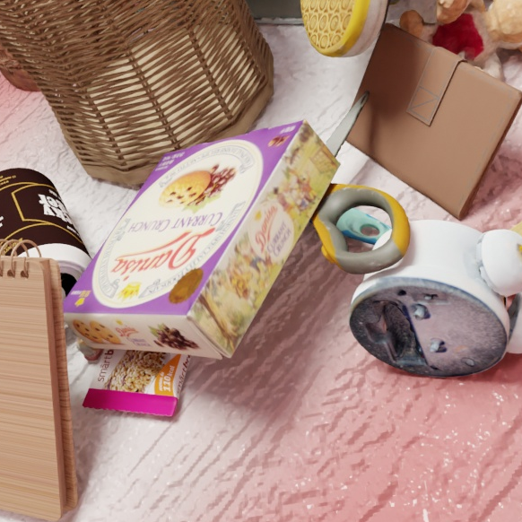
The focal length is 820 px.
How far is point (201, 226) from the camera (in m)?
0.493
